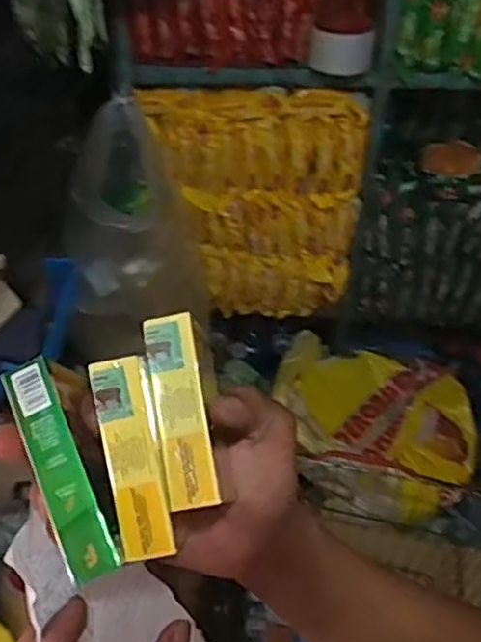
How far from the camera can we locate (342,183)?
950 mm

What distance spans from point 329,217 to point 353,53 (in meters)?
0.227

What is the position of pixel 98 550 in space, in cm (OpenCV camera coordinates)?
(-6.1, 9.9, 28.8)

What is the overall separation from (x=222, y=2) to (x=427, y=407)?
2.259 ft

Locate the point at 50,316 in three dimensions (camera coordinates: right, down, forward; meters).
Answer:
(-0.232, -0.005, 0.814)

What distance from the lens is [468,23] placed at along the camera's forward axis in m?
0.812

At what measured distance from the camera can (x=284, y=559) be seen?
380 millimetres

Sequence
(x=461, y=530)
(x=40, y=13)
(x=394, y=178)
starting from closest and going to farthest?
(x=40, y=13)
(x=394, y=178)
(x=461, y=530)

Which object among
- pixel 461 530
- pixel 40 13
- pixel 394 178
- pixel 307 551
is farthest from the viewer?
pixel 461 530

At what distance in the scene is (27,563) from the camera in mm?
320

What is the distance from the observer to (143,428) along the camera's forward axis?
29.7cm

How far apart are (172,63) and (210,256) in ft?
0.979

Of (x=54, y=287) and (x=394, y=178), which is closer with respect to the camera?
(x=54, y=287)

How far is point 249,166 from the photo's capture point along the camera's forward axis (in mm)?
940

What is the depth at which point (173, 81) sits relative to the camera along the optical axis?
2.860ft

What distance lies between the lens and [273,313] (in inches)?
44.18

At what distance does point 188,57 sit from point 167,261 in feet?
0.851

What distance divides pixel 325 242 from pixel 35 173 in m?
0.435

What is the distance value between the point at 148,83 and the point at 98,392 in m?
0.669

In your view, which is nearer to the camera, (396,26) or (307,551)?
(307,551)

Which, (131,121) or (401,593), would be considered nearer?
(401,593)

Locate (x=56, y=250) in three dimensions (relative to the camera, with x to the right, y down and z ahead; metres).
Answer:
(-0.227, -0.087, 0.821)

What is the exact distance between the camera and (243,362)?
1224 millimetres
